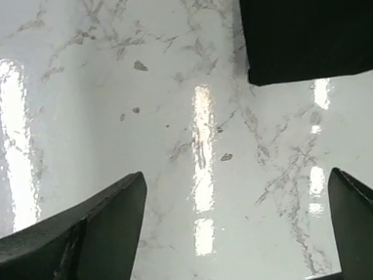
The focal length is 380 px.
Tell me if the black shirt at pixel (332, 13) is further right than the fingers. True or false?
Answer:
True
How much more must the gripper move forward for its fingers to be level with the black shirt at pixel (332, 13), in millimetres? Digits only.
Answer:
216
